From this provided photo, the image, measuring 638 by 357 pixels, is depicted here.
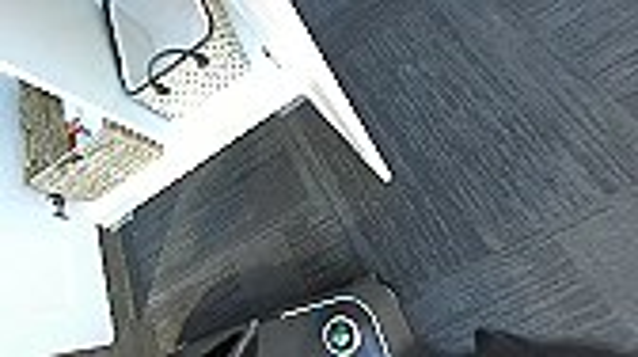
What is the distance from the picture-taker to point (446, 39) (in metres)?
0.84

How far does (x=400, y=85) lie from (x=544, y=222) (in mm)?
449

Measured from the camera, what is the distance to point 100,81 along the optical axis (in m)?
0.80

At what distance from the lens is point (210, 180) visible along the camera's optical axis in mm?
999

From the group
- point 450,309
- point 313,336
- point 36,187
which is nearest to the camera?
point 313,336

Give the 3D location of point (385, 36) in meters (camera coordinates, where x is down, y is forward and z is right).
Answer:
(-0.398, 0.906, 0.207)

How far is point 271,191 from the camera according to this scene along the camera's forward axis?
914mm

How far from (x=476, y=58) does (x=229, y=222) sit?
0.77 meters

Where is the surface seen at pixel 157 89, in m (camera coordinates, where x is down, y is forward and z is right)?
(-0.237, 0.850, -0.391)

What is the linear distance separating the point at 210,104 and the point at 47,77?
38.1cm

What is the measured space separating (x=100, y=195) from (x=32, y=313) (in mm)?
372

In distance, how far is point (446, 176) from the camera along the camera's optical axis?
758 millimetres

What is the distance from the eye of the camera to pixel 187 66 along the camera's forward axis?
830 mm

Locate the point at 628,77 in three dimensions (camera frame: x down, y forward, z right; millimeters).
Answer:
(-212, 672, 652)

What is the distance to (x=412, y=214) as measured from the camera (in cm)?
76.5

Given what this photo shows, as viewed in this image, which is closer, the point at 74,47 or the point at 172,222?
the point at 74,47

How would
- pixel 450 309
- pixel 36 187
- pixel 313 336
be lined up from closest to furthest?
pixel 313 336 → pixel 450 309 → pixel 36 187

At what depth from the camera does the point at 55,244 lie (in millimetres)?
882

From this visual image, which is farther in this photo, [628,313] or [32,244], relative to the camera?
[32,244]

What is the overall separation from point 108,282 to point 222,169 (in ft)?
1.70

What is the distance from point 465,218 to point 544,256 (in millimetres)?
159

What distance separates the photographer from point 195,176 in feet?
3.36

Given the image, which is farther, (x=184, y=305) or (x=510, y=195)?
(x=184, y=305)
